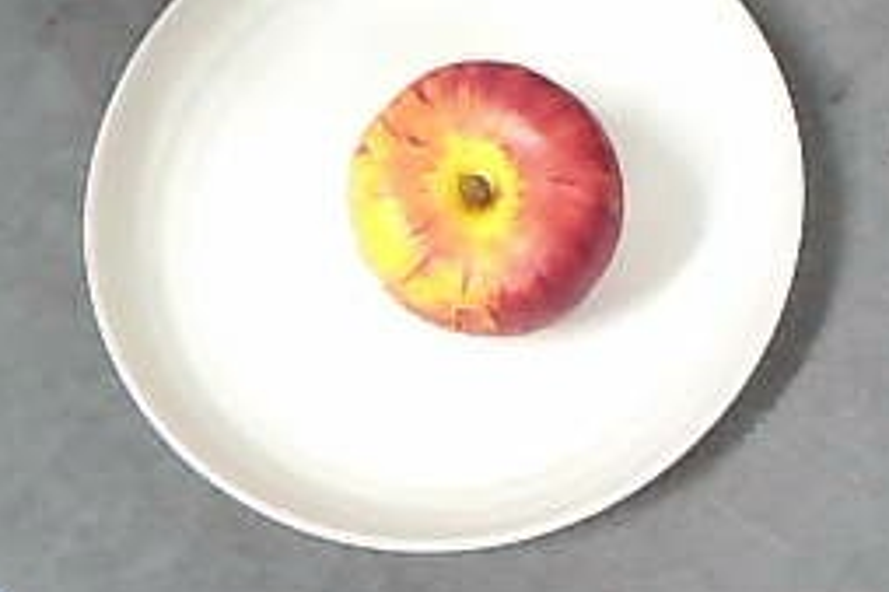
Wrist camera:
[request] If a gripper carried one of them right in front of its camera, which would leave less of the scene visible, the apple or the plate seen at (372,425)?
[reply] the plate
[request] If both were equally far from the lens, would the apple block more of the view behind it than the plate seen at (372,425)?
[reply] no
